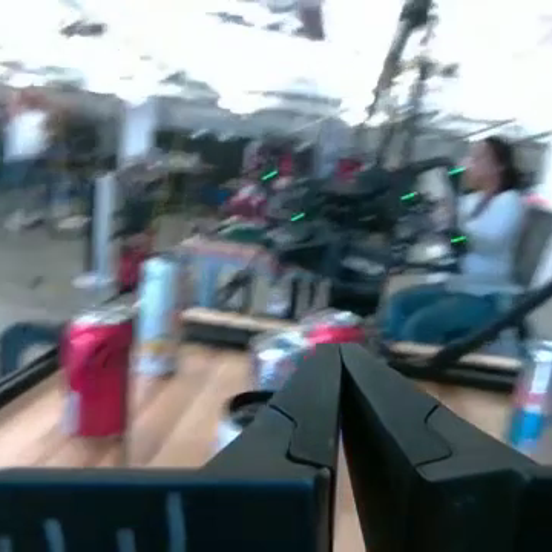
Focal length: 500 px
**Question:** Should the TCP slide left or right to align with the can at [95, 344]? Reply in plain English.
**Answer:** For alignment with the can at [95, 344], the direction of travel is left.

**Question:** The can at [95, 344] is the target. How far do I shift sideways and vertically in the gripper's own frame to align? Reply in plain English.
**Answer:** To center the can at [95, 344] on the tool axis, the gripper moves 19.5 cm to the left and 15.7 cm down.

